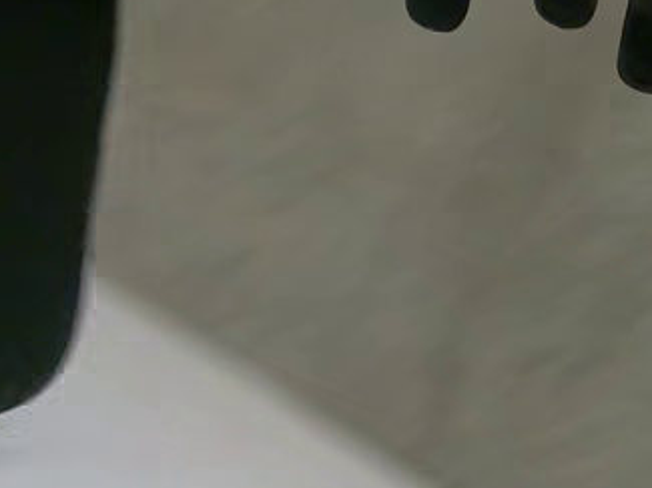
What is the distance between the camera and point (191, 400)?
Roughly 701 mm.
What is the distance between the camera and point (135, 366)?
Roughly 726 mm.
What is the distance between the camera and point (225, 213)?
Roughly 810 mm.
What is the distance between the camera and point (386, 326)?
Roughly 718 mm.
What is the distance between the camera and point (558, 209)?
Roughly 642 mm.
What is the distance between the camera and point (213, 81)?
Roughly 823 mm.
